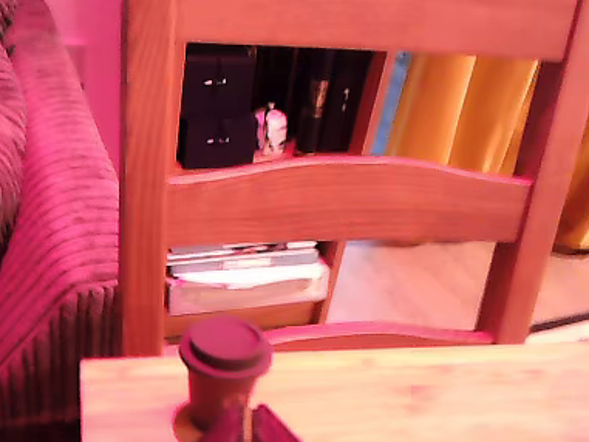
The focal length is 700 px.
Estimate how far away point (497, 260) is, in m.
0.57
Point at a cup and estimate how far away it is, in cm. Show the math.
Position in the image: (224, 351)
Opposite edges: (189, 376), (269, 363)
Apparent span = sqrt((269 - 189)**2 + (376 - 363)**2) = 81 px
Actual span ~ 3.1 cm
Distance from the camera = focal length * actual span / apparent span = 700 * 3.1 / 81 = 26.8 cm
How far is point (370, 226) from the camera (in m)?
0.52
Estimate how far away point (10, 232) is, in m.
0.73
